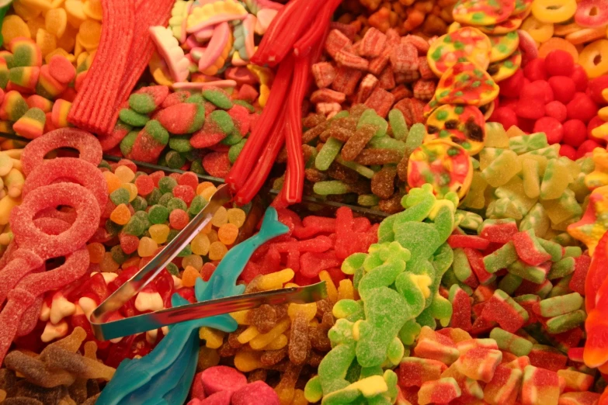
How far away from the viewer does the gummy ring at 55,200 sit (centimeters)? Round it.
approximately 65 centimeters
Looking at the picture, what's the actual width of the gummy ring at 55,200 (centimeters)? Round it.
approximately 7 centimeters
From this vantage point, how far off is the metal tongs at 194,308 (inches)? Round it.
approximately 23 inches
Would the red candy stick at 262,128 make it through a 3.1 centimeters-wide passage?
yep
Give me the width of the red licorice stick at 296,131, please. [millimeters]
approximately 12 millimeters
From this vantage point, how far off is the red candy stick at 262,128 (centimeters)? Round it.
approximately 71 centimeters
